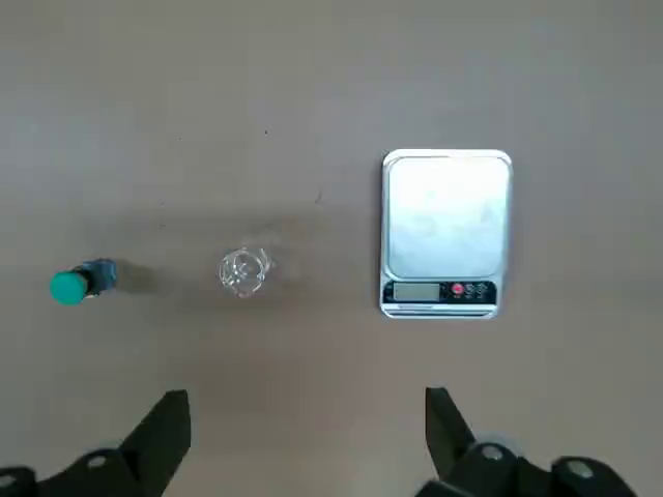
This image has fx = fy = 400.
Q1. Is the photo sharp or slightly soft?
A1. Slightly soft

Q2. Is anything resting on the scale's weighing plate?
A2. No, the weighing plate is empty.

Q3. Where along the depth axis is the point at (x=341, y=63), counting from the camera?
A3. 18.0 in

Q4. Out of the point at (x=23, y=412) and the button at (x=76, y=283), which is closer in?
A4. The button at (x=76, y=283)

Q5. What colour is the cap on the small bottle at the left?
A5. Teal green

